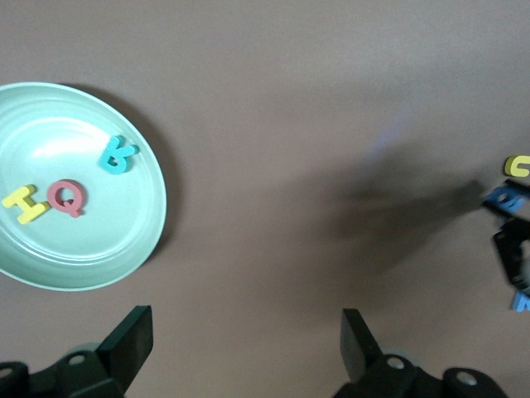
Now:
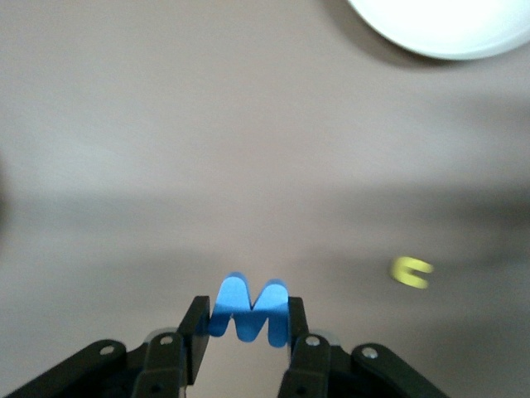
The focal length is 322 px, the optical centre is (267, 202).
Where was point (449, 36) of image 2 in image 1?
out of view
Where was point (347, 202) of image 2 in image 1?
[469, 122]
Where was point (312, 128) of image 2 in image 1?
[441, 64]
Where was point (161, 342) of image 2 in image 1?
on the gripper
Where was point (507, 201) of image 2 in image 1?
out of view
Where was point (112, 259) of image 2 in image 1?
[284, 204]
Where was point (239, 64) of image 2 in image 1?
[378, 14]
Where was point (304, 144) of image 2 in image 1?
[435, 79]
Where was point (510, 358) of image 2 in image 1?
out of view
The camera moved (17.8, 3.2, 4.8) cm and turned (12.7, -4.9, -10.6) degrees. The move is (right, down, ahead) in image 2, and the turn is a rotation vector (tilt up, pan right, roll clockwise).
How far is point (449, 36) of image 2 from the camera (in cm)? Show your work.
In image 1: out of view, so can't triangulate
Depth ≈ 25.4 cm
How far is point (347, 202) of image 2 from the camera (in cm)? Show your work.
In image 1: (469, 122)
Lens distortion: small
Without the rotation = (469, 122) rotated by (-12.7, 4.9, 10.6) degrees = (511, 234)
Shift in x = 511 - 347 = 164 px
Pixels from centre = 511 - 267 = 244 px
Depth = (focal length · move right - pixels from centre · move ahead) / shift = (322 · 17.8 - 244 · 4.8) / 164 = (5731.6 - 1171.2) / 164 = 4560.4 / 164 = 27.8 cm
